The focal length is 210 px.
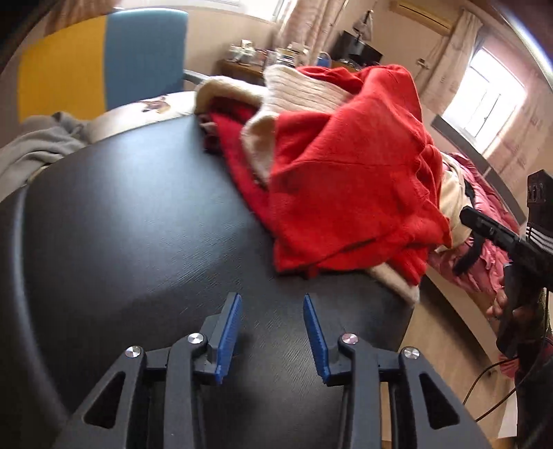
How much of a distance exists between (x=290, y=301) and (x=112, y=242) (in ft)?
0.626

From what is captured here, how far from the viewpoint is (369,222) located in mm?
224

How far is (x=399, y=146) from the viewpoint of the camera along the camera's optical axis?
22.3 centimetres

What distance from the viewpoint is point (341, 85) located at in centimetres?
27.9

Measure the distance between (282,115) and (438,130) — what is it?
270.8 centimetres

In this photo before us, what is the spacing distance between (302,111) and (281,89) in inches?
2.42

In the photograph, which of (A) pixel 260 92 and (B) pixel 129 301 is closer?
(B) pixel 129 301

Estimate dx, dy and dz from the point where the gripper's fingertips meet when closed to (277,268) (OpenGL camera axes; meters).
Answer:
(0.004, 0.008, -0.078)

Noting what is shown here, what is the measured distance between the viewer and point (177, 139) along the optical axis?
0.305 meters

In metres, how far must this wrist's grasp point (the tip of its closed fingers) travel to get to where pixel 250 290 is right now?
0.066

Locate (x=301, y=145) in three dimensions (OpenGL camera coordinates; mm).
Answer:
(33, 111, -229)

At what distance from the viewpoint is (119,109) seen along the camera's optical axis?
45.7 centimetres

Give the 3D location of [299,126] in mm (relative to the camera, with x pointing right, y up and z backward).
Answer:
(32, 138, -229)

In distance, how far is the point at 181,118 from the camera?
0.354m

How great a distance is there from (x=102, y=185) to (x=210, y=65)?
1.195 m

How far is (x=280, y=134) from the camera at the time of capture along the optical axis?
236 mm

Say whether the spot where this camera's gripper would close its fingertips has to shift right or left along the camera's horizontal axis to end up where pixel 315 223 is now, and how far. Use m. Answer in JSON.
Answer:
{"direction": "right", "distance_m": 0.042}

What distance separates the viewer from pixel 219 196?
25.2 centimetres

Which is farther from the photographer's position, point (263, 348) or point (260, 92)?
point (260, 92)

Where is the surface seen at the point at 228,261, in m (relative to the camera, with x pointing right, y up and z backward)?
(-0.043, -0.020, -0.204)

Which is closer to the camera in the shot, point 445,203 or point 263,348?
point 263,348

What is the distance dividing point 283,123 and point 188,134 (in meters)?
0.189

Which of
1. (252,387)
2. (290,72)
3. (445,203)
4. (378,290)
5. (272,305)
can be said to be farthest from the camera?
(445,203)

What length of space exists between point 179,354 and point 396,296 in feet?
0.848

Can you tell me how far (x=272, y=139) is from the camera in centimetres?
24.9

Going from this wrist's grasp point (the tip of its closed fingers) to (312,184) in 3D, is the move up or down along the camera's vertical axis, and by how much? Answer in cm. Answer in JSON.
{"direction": "up", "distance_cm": 9.0}

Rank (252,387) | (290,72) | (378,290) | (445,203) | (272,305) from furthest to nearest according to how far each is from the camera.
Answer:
(445,203) → (290,72) → (378,290) → (272,305) → (252,387)
